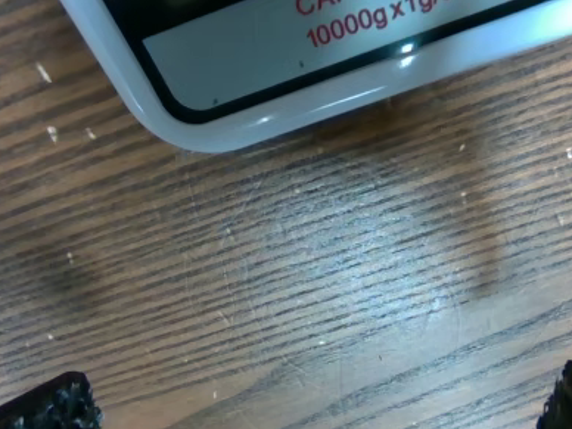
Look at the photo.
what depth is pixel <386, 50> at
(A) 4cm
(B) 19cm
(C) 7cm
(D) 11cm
C
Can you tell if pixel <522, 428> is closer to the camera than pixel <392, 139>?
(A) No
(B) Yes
A
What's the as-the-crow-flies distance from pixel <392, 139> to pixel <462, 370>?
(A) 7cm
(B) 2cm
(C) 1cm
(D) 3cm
A
